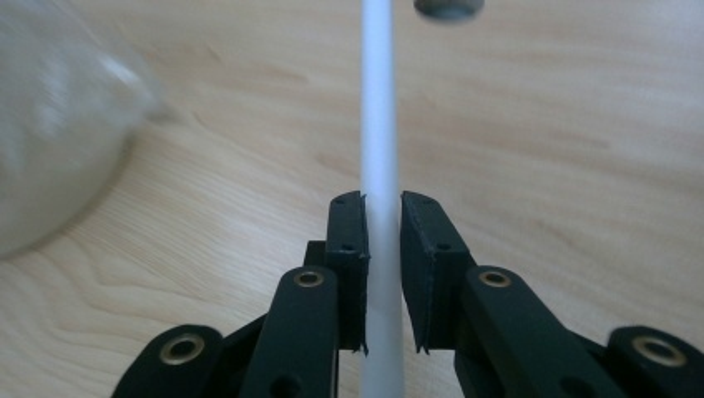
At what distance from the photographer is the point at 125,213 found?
0.651ft

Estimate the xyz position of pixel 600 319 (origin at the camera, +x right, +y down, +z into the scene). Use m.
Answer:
(0.101, 0.048, 0.144)

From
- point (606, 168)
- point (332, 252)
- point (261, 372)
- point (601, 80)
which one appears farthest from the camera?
point (601, 80)

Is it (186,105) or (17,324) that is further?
(186,105)

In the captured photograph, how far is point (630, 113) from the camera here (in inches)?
7.45

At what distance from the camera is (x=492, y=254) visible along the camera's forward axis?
162 millimetres

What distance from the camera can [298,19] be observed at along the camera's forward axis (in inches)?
10.50

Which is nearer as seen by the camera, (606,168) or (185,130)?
(606,168)

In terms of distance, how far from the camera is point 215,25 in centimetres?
27.6

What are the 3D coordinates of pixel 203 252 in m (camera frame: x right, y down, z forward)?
(-0.074, 0.027, 0.181)

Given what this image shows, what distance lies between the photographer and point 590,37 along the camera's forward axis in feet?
0.721

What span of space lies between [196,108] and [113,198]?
2.91 inches

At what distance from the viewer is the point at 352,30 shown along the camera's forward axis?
252 millimetres

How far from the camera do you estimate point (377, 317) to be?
0.088 m

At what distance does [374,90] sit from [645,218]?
5.62 inches

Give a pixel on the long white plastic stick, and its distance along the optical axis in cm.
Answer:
[379, 125], 10.4 cm

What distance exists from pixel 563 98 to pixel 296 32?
0.181m

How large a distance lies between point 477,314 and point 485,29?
0.227 metres
